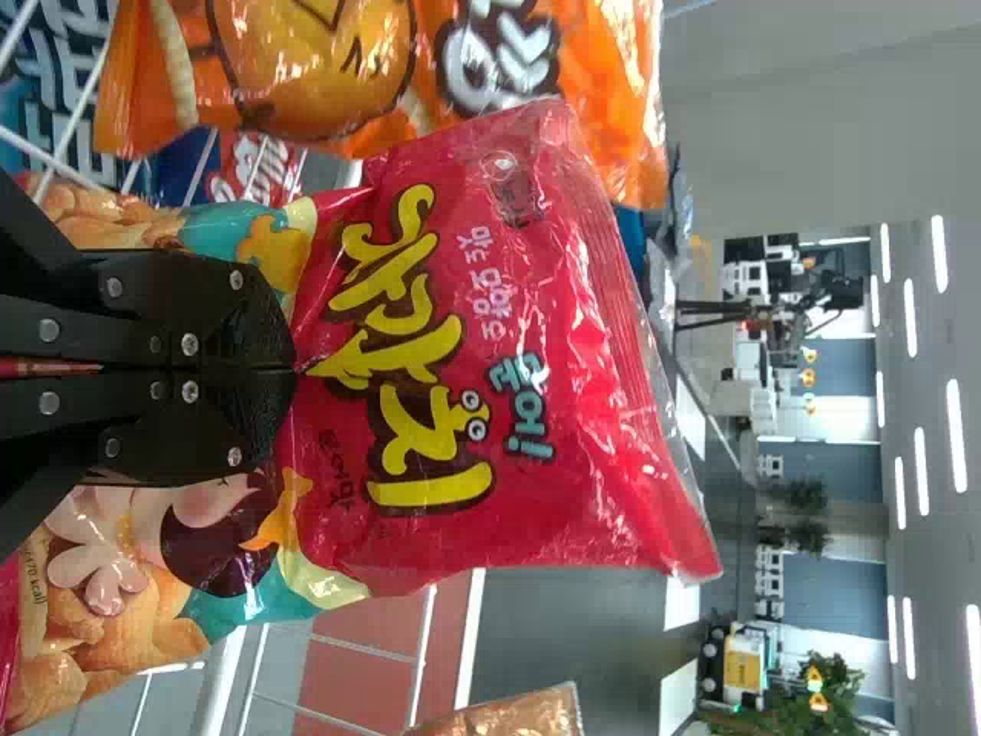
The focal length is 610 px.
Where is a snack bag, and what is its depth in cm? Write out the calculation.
Position in the image: (379, 72)
Endpoints: (100, 104), (659, 104)
Span in the image = 659 − 100 = 559 px
Physical span ≈ 22.5 cm
Depth = focal length × physical span / span in the image = 610 × 22.5 / 559 = 24.6 cm
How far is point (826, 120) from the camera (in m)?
1.584
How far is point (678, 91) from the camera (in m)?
1.613
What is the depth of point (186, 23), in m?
0.213
